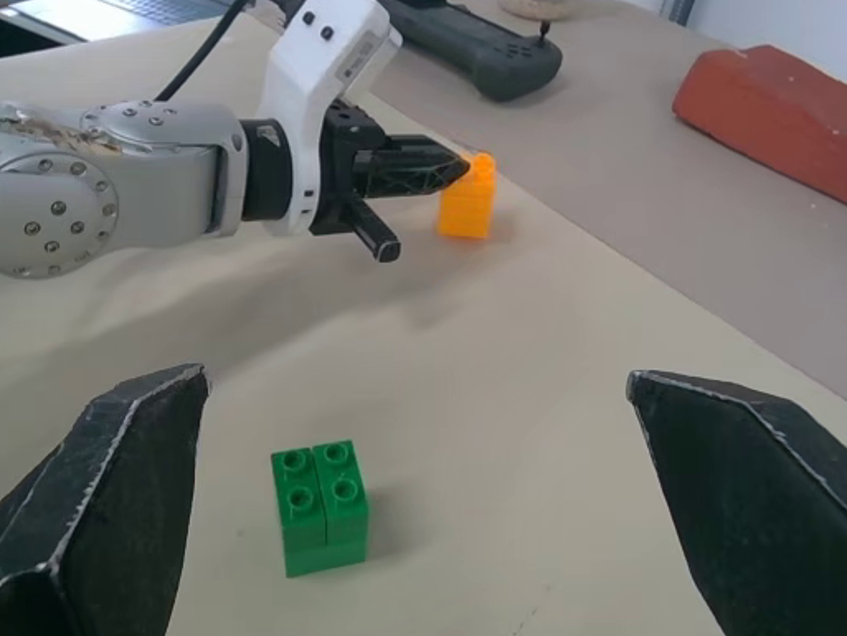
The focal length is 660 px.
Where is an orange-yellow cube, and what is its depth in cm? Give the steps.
Position in the image: (468, 200)
Edges: (463, 236), (472, 159)
Apparent size = sqrt((472 - 463)**2 + (236 - 159)**2) = 78 px
True size ~ 4.6 cm
Depth = focal length * true size / apparent size = 660 * 4.6 / 78 = 38.9 cm
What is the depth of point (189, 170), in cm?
27.2
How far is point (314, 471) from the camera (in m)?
0.237
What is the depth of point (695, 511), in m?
0.084
